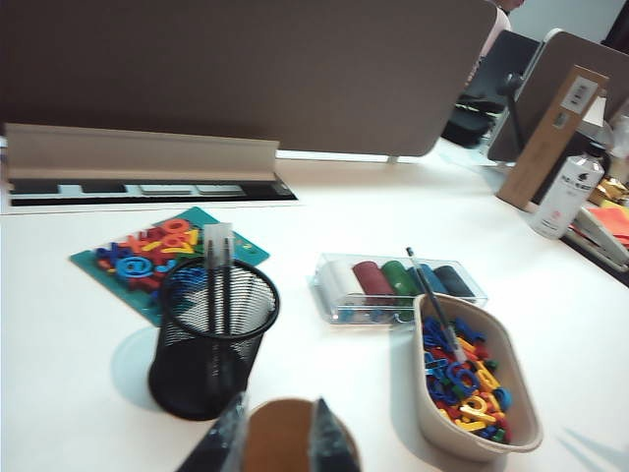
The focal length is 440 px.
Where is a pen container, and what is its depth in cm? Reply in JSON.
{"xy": [219, 312], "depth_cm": 36.2}
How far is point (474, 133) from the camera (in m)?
1.257
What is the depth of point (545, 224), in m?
0.874
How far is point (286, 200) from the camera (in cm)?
69.4
